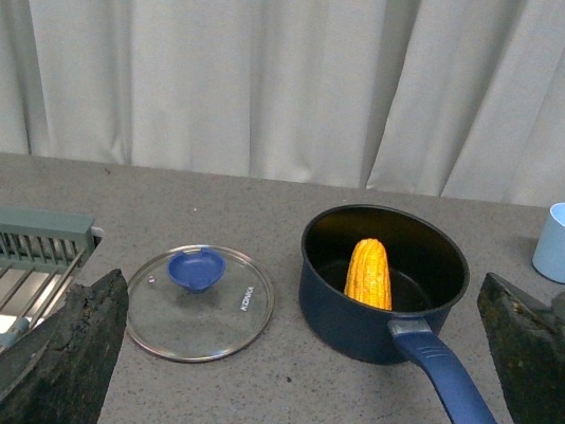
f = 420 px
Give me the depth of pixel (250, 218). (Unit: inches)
about 24.6 inches

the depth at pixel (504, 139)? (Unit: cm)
about 64.9 centimetres

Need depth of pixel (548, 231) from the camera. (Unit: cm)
about 55.2 centimetres

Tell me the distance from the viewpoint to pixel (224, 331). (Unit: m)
about 0.445 metres

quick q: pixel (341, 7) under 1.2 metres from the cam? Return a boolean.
true

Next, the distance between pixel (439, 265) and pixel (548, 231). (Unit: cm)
about 18.2 centimetres

